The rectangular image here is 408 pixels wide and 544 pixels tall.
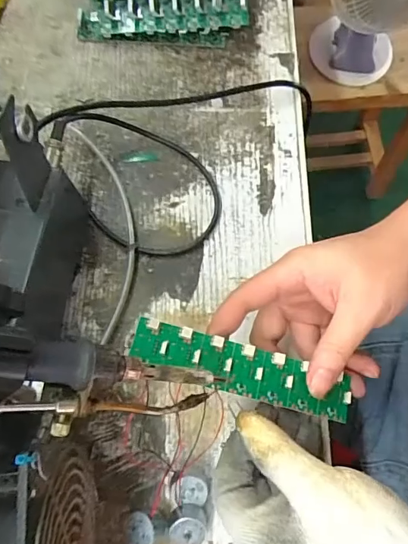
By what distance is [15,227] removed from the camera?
0.982 ft

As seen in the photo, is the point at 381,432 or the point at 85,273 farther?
the point at 381,432

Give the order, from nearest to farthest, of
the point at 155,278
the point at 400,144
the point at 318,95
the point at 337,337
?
the point at 337,337, the point at 155,278, the point at 318,95, the point at 400,144

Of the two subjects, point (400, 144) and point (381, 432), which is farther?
point (400, 144)

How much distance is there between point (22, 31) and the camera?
1.463 feet

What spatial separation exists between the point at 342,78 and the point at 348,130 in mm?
301

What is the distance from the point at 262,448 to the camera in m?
0.231

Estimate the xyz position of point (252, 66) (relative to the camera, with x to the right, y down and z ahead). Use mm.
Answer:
(46, -188, 424)

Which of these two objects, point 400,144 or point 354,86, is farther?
point 400,144

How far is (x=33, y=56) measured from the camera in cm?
43.7

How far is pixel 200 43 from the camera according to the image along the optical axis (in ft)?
1.420

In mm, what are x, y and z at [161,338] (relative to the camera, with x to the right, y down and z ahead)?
(-25, 40, 267)

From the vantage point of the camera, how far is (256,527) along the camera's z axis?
223 millimetres

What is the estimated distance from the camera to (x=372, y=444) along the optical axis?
437 mm

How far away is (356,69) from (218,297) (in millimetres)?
630

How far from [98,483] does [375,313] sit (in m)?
0.215

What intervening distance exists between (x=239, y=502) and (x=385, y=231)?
0.622 ft

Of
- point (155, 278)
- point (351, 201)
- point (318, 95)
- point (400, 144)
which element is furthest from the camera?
point (351, 201)

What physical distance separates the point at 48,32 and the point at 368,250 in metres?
0.366

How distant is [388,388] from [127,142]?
1.095ft

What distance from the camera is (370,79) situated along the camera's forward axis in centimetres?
80.6

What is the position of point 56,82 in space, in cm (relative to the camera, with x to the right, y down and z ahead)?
(-13.0, -16.9, 42.5)

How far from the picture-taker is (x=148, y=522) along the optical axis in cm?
27.6
